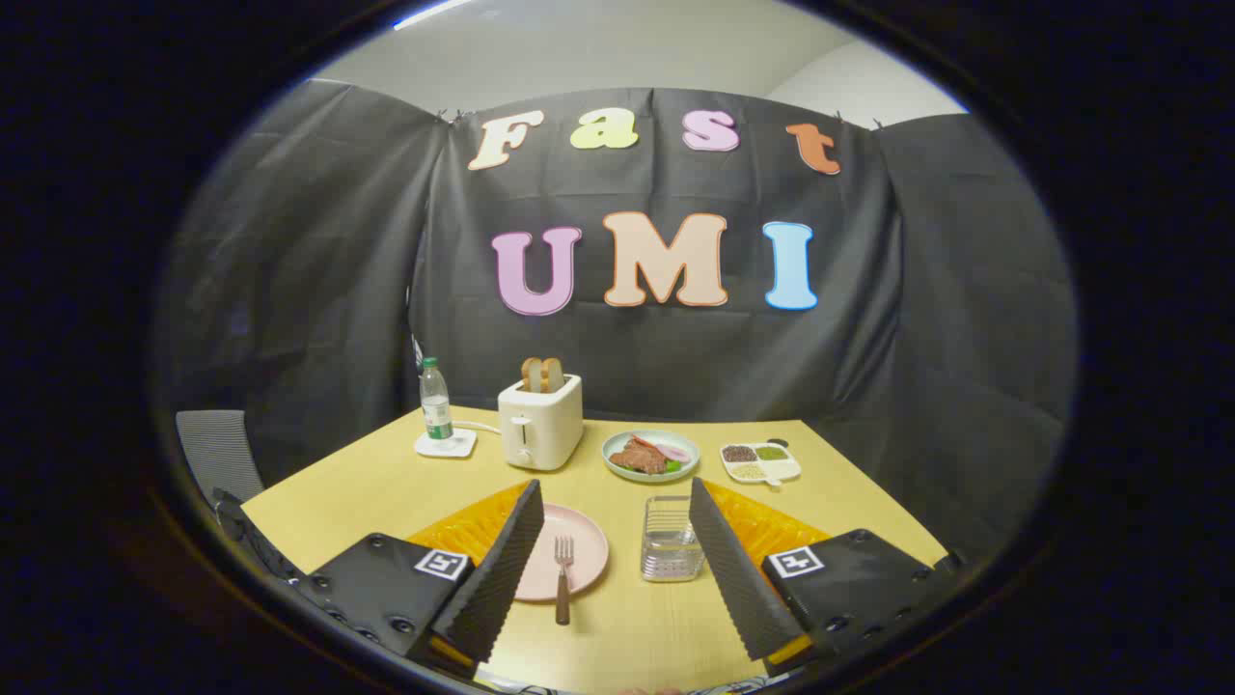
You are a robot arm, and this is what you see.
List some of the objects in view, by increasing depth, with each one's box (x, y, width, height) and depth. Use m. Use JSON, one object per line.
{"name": "pink plate", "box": [515, 504, 94, 97], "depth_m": 0.293}
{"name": "white divided tray", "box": [720, 442, 82, 45], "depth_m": 0.538}
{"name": "white toaster", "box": [498, 375, 85, 95], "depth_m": 0.540}
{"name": "plastic bottle", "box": [420, 357, 33, 82], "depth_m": 0.569}
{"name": "plate of food", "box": [720, 441, 82, 46], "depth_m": 0.573}
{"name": "plate of food", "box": [601, 430, 99, 53], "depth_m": 0.578}
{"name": "bread slice", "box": [521, 357, 22, 36], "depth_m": 0.628}
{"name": "bread slice", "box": [541, 357, 23, 36], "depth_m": 0.644}
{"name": "colorful letter sign", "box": [763, 222, 54, 88], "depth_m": 0.813}
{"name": "colorful letter sign", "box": [603, 211, 124, 96], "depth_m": 0.827}
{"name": "colorful letter sign", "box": [491, 227, 91, 89], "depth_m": 0.878}

